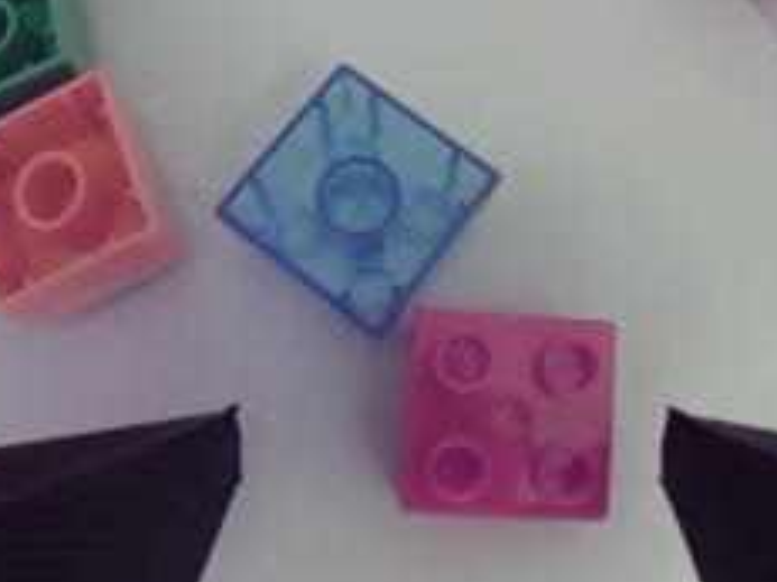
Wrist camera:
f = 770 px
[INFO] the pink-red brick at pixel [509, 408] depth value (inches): 4.4
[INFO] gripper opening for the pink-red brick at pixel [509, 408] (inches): 1.2
